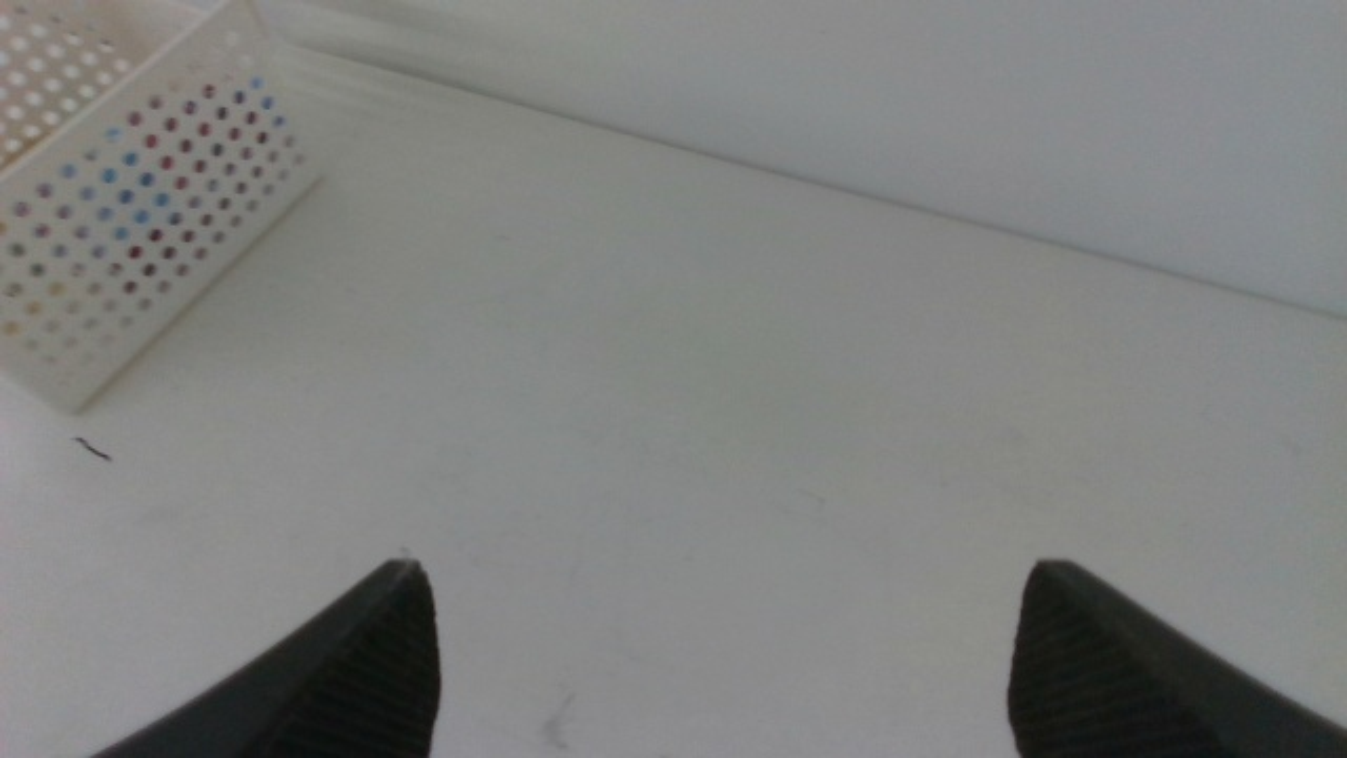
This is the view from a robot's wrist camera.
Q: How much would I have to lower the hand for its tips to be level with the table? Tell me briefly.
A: The tool tip's height over the table is 32.3 centimetres.
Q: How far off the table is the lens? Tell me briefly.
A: The camera is 43.7 centimetres above the table.
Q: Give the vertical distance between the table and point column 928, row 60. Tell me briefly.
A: Relative to the table, the height of point column 928, row 60 is 9.7 centimetres.
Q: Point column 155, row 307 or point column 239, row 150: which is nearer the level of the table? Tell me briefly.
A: The one that's lower is point column 155, row 307.
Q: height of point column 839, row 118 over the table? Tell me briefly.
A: Point column 839, row 118 is 3.8 centimetres above the table.
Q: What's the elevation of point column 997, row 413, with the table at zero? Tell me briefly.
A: Relative to the table, the height of point column 997, row 413 is 0.0 centimetres.
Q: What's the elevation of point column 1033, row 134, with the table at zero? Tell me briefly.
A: Measured up from the table, point column 1033, row 134 is at 6.4 centimetres.
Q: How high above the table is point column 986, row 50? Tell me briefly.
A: Point column 986, row 50 is 11.2 centimetres above the table.
